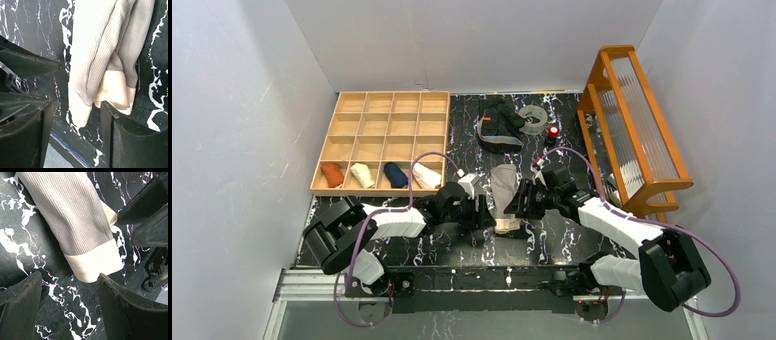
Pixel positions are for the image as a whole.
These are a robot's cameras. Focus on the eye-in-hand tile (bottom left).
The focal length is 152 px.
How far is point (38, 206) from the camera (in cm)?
14.7
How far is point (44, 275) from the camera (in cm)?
16.7
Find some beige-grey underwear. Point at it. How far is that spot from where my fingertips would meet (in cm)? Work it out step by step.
Where the fingertips would meet: at (68, 275), depth: about 14.9 cm
Beige-grey underwear: at (76, 218), depth: about 14.0 cm
Ahead = object depth - fingertip depth = 14.0 - 14.9 = -0.9 cm
Right of the fingertips: about 0.7 cm
Down from the fingertips: about -5.4 cm
Total distance = sqrt(ahead^2 + right^2 + down^2) = sqrt((-0.9)^2 + 0.7^2 + (-5.4)^2) = 5.5 cm
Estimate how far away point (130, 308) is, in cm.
6.7
